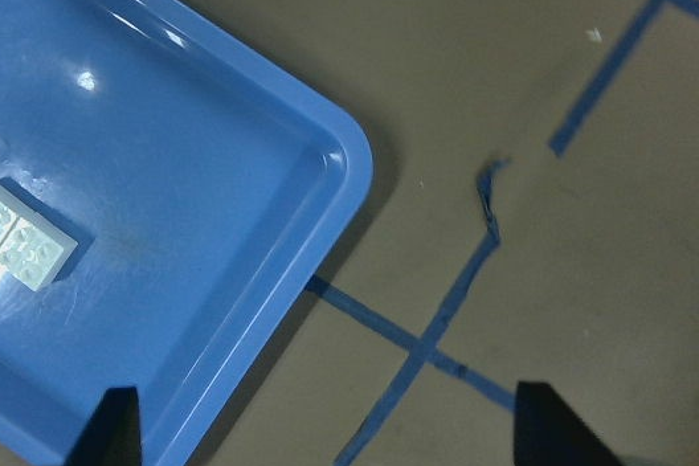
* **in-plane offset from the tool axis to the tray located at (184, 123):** 3 in left; 3 in up
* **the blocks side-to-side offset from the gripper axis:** 6 in left
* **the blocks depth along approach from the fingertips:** 8 in
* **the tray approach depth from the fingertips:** 8 in
